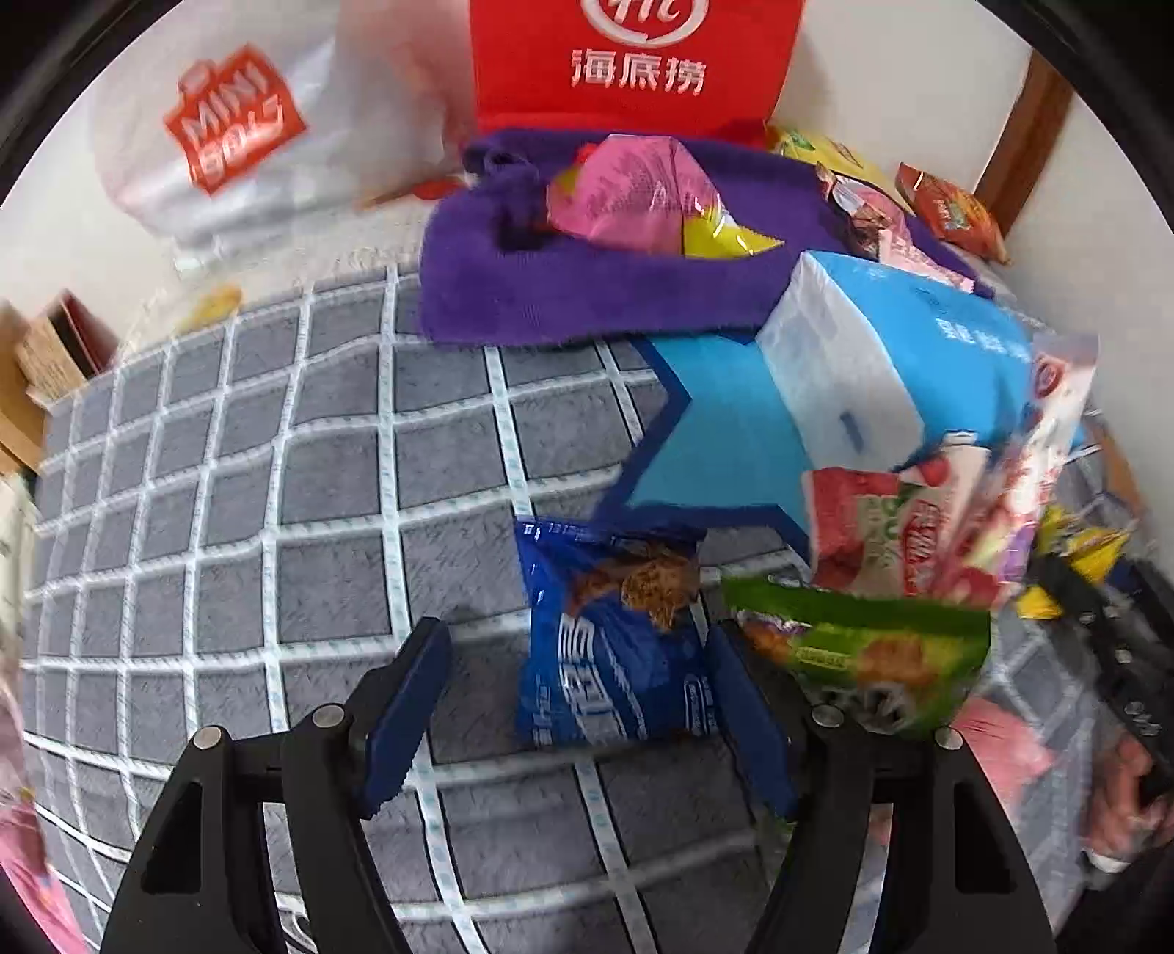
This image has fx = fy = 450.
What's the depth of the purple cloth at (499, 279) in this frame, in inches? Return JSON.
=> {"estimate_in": 5.6}
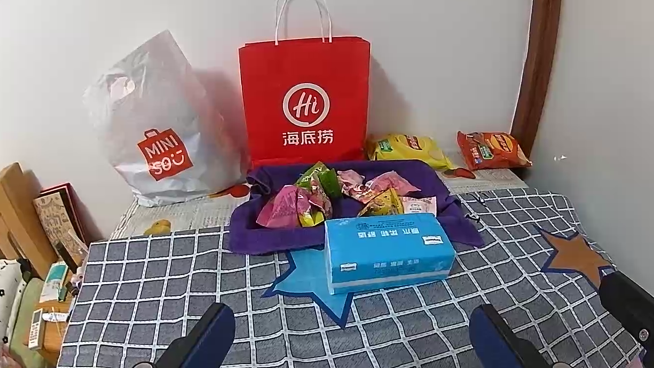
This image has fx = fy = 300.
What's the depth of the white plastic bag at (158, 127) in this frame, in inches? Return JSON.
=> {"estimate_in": 16.6}
